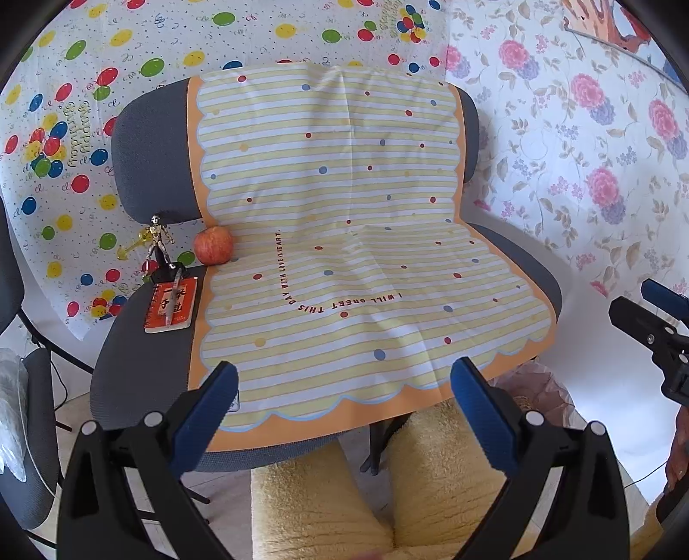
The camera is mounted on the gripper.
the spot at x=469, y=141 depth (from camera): 0.51 m
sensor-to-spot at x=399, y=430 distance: 0.38 m
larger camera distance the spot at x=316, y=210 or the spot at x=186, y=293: the spot at x=316, y=210
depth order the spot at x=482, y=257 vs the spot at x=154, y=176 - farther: the spot at x=482, y=257
